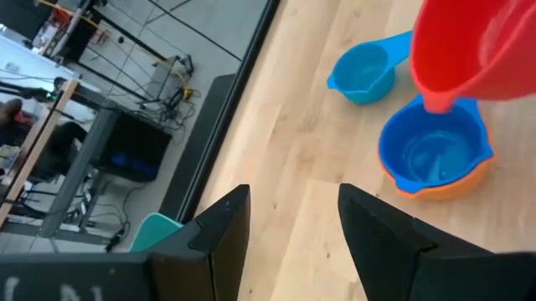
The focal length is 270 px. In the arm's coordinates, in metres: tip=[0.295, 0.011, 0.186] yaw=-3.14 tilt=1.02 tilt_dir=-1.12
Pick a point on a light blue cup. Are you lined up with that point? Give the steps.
Light blue cup: pixel (362, 78)
Going straight down, the gripper lands at: (406, 262)
Error right in the image: about 0.001 m
Error up in the image: about 0.227 m
Image right, in the arm's axes = (cos(yaw), sin(yaw)) = (cos(-3.14), sin(-3.14)) = (-1.000, -0.002)
Image up, in the arm's axes = (-sin(yaw), cos(yaw)) = (0.002, -1.000)
Move = error right * image right + error up * image up = 0.001 * (-1.000, -0.002) + 0.227 * (0.002, -1.000) = (-0.001, -0.227) m
Target = tip + move = (0.295, 0.011) + (-0.001, -0.227) = (0.294, -0.216) m
Distance to move = sqrt((-0.001)^2 + (-0.227)^2) = 0.227 m
Lined up (within 0.02 m)? 0.227 >= 0.02, so no
